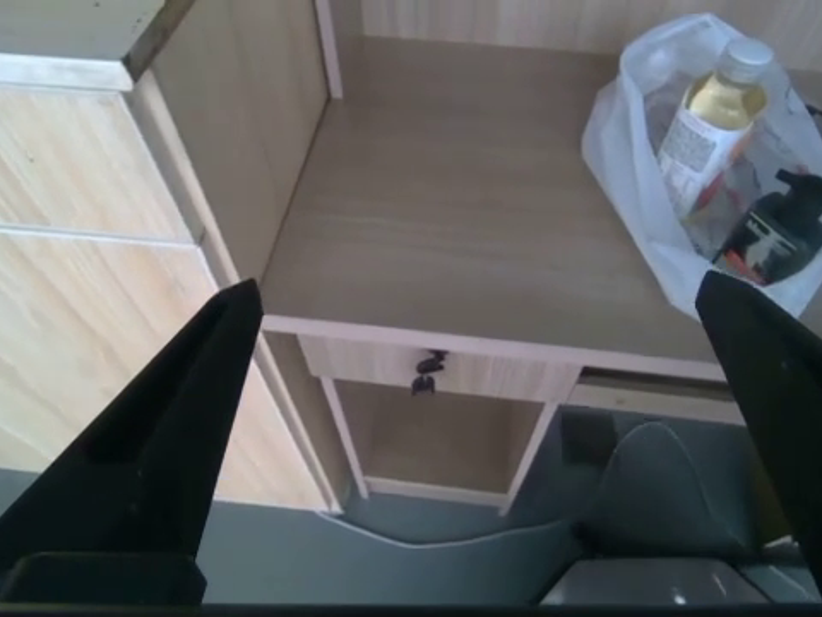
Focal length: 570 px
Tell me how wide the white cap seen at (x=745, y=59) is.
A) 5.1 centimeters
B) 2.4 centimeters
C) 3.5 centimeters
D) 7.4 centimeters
C) 3.5 centimeters
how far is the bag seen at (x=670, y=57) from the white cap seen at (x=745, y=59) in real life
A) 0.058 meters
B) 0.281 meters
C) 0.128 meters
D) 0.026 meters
C) 0.128 meters
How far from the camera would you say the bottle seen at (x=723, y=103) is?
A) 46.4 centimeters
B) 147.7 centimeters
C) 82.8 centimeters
A) 46.4 centimeters
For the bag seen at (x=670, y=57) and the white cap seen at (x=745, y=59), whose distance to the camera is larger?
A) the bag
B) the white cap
A) the bag
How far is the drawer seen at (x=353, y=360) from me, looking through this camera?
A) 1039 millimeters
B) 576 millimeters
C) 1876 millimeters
B) 576 millimeters
